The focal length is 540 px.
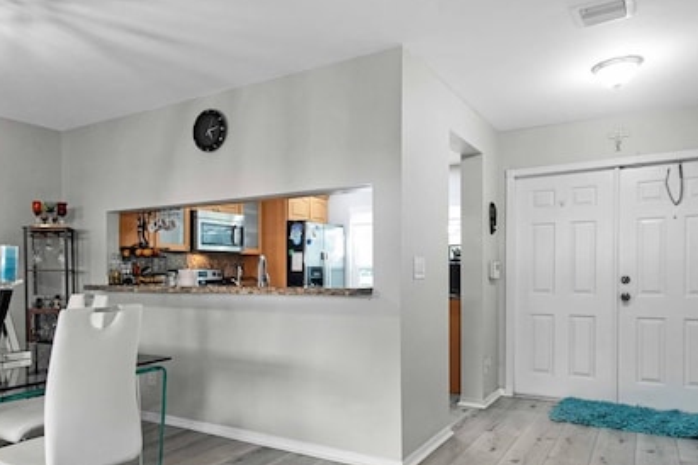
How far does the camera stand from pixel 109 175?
4405 millimetres

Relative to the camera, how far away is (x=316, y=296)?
326 cm

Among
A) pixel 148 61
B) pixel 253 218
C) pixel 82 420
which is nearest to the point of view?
pixel 82 420

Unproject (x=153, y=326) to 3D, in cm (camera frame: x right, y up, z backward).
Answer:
(-152, -73, -400)

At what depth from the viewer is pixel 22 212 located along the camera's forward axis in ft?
14.3

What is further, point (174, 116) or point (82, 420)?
point (174, 116)

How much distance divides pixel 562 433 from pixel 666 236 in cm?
182

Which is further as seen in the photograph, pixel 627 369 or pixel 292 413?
pixel 627 369

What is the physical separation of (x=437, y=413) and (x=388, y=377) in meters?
0.65

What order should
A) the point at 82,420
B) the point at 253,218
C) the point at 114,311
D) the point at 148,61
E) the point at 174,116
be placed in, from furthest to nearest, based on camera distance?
the point at 253,218, the point at 174,116, the point at 148,61, the point at 114,311, the point at 82,420

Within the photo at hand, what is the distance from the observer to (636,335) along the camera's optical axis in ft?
14.7

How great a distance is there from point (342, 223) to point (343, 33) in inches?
152

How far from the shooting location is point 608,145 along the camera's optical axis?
4653 mm

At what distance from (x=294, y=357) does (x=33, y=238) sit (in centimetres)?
273

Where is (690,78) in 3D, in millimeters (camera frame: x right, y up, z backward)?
(2210, 982, -3833)

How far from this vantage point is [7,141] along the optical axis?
4.28m

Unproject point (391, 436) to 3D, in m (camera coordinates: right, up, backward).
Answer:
(0.24, -1.16, -2.98)

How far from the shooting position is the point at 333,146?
11.0ft

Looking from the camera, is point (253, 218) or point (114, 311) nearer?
point (114, 311)

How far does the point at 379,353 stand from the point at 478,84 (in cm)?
198

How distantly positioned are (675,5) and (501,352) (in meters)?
2.99

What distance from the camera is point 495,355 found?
4797 millimetres

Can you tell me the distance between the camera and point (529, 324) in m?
4.84
